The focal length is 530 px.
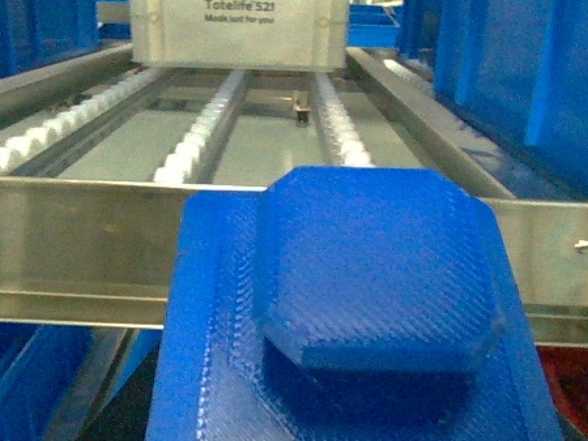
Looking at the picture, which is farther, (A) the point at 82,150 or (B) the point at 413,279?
(A) the point at 82,150

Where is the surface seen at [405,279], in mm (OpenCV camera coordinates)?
(13, 7, 62)

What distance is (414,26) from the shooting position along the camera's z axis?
1.038m

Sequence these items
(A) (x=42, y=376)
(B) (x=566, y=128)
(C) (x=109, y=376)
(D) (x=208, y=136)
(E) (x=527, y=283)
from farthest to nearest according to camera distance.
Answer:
(C) (x=109, y=376) → (A) (x=42, y=376) → (D) (x=208, y=136) → (B) (x=566, y=128) → (E) (x=527, y=283)

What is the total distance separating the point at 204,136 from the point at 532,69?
0.978ft

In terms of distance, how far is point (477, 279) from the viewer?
0.207ft

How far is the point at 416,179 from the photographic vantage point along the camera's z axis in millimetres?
74

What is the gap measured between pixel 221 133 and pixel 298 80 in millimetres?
431

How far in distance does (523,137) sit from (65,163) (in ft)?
1.416

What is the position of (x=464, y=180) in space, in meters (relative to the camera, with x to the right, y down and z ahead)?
(0.120, -0.028, 0.374)

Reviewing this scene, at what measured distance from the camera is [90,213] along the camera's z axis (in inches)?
11.82

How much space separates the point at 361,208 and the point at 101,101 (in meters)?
0.658

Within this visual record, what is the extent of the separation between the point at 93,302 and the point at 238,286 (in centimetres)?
28.8

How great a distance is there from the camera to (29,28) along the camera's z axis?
2.737 ft

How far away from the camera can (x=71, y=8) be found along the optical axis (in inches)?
38.87

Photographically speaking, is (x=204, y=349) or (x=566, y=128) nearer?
(x=204, y=349)

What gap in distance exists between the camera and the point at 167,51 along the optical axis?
91.6cm

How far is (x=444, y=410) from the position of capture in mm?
62

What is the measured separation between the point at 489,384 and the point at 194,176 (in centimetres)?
38.5

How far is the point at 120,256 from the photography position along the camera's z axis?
31.1 cm

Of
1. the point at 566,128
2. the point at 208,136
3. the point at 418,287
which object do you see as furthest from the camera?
the point at 208,136

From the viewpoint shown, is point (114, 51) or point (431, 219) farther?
point (114, 51)

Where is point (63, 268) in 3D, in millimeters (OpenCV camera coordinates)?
(-140, 29, 315)
